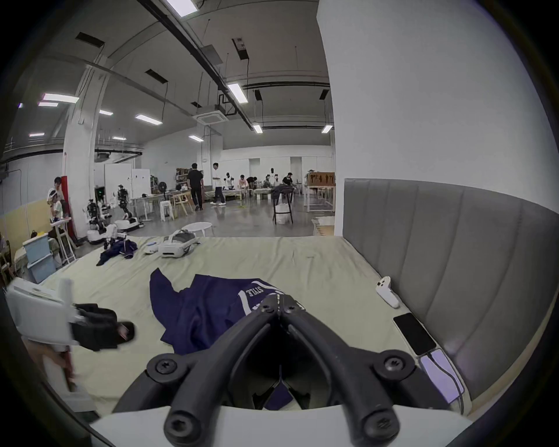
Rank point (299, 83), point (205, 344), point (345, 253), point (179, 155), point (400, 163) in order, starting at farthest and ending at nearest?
point (179, 155)
point (299, 83)
point (345, 253)
point (400, 163)
point (205, 344)

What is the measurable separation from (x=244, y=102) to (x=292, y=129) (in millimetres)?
3330

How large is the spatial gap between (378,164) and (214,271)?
88.7cm

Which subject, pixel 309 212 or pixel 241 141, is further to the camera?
pixel 241 141

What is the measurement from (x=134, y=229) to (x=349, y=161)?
455.5 centimetres

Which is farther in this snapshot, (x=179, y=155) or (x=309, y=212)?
(x=179, y=155)

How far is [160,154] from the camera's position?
257.05 inches

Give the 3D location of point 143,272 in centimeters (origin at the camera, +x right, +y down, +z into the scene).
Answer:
(-65.0, 23.1, 59.4)

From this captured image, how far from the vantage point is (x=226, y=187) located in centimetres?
710.2

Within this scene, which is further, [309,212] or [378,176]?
[309,212]

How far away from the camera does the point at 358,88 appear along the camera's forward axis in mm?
694

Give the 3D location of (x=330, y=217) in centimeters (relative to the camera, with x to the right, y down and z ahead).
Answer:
(116.6, -15.3, 364.2)

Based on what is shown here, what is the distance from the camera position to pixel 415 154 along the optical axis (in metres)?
0.39

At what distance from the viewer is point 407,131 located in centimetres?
40.3

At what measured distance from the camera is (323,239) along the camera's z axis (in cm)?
102.4

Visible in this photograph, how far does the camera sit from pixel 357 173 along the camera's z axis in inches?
35.86

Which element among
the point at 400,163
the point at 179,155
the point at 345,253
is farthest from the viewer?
the point at 179,155

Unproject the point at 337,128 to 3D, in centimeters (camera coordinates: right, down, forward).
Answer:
(50.4, -82.3, 122.4)

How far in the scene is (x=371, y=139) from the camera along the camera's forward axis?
689mm

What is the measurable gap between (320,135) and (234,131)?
13.503 feet

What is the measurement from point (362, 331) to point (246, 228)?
9.942ft

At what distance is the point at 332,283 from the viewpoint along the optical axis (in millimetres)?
568

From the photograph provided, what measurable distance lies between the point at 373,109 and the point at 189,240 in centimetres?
121.7
